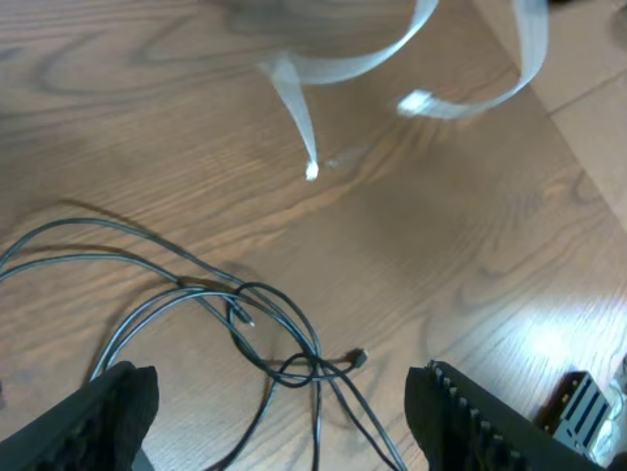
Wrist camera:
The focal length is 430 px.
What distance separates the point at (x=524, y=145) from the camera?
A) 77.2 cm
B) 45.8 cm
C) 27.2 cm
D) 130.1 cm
A)
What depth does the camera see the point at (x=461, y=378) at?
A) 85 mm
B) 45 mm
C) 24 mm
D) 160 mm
A)
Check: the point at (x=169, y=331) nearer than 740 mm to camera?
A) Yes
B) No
A)
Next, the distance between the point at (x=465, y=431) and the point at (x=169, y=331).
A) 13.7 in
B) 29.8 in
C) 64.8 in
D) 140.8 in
A)
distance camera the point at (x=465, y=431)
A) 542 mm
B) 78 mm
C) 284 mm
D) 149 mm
B)
